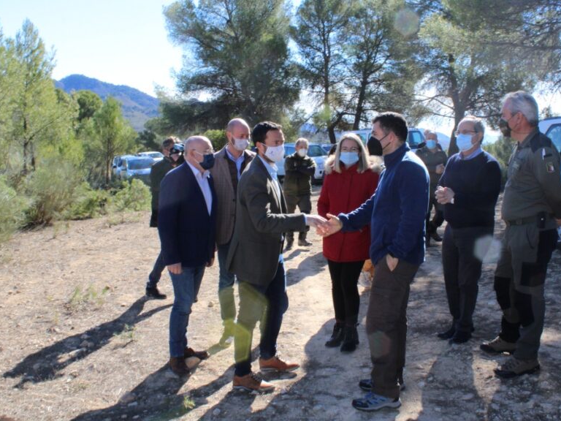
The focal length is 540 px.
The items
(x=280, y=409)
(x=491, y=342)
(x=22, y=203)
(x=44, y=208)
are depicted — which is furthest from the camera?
(x=44, y=208)

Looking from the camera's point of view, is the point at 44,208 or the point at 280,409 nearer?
the point at 280,409

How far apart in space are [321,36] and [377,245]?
29.2 meters

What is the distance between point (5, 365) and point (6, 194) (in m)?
5.63

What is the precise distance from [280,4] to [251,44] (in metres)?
3.55

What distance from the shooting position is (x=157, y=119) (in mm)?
32143

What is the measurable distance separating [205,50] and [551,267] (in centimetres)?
2773

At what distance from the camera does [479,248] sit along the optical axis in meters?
4.33

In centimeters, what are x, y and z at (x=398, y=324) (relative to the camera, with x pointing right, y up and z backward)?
(77, -75, -350)

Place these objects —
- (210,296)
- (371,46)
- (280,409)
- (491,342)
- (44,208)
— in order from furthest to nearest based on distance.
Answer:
(371,46), (44,208), (210,296), (491,342), (280,409)

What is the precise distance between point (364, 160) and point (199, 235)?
4.73 feet

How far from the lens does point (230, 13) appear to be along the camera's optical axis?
103 feet

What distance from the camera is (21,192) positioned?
1226 centimetres

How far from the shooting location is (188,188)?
415 centimetres

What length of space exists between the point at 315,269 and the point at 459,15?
805 cm

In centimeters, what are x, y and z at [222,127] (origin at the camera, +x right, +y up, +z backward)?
(-334, 479, -3145)

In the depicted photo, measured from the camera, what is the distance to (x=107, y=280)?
7.32m

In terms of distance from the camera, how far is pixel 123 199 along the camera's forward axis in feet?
48.0

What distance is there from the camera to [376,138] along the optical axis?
11.4 ft

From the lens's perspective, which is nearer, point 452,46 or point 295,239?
point 295,239

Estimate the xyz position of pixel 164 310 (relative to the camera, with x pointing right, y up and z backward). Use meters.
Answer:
(-1.26, -1.09, -5.95)

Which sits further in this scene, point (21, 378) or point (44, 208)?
point (44, 208)

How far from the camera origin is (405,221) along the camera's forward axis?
3.19 meters
